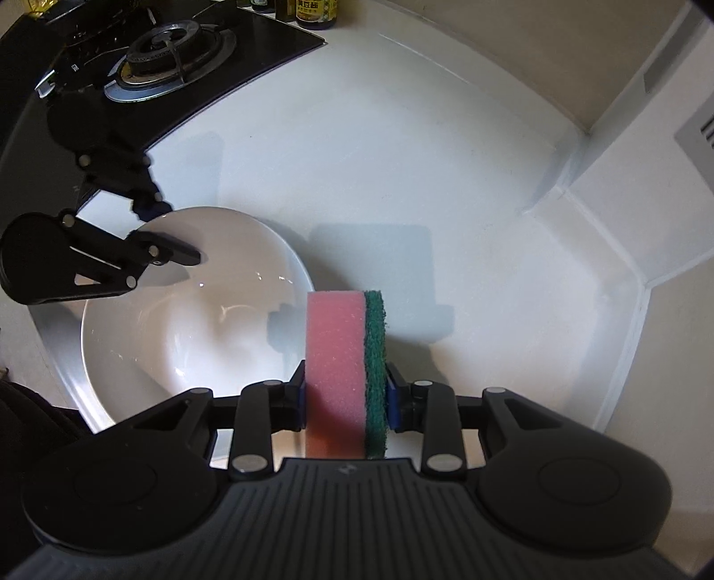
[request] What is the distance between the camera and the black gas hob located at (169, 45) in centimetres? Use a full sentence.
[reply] The distance from the camera to the black gas hob located at (169, 45) is 28 centimetres.
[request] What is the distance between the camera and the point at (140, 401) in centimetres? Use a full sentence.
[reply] The distance from the camera to the point at (140, 401) is 18 centimetres.
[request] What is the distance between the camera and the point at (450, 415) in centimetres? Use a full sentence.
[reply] The distance from the camera to the point at (450, 415) is 8 centimetres.
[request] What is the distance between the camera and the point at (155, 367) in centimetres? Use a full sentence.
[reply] The distance from the camera to the point at (155, 367) is 20 centimetres.
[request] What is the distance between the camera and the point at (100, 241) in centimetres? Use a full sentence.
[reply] The distance from the camera to the point at (100, 241) is 14 centimetres.
